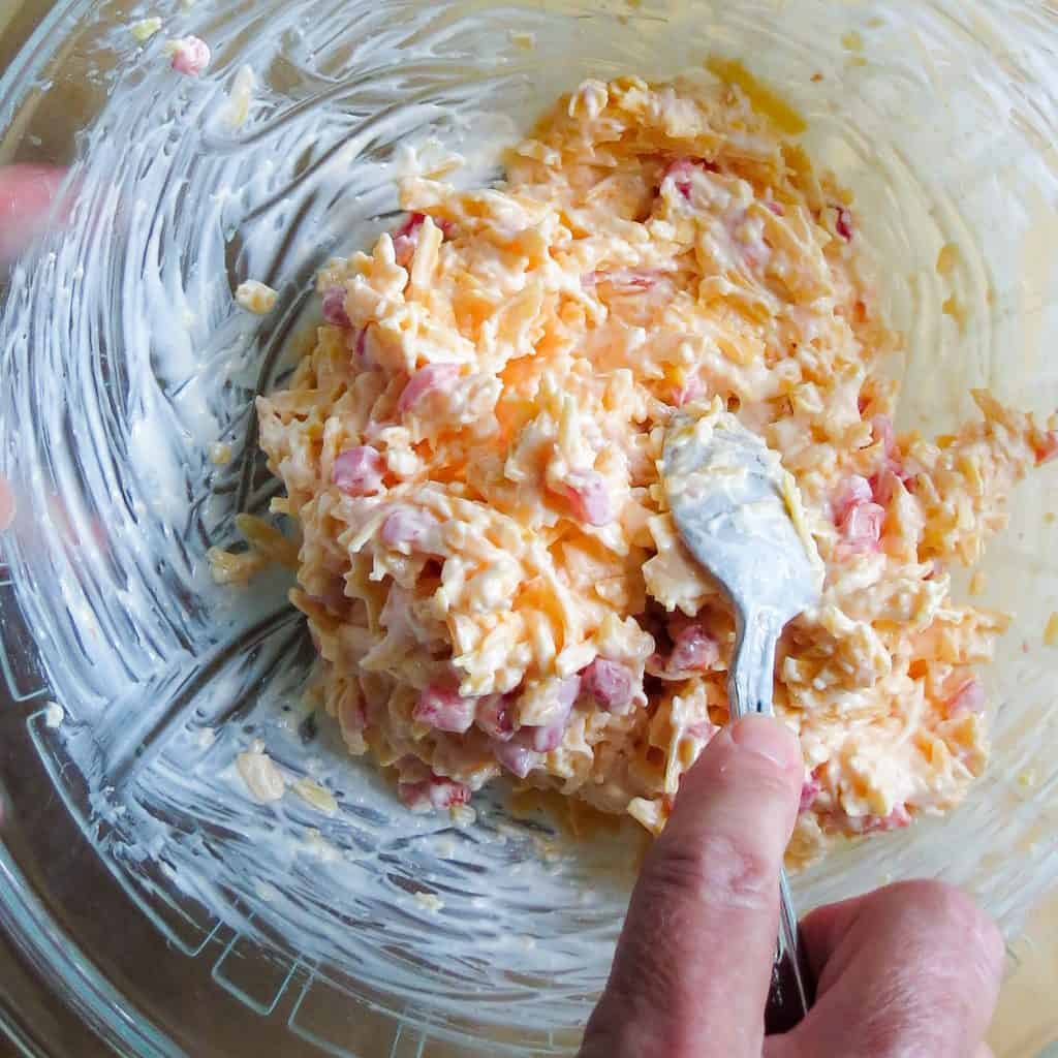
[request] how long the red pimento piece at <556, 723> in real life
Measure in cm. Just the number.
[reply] 1.5
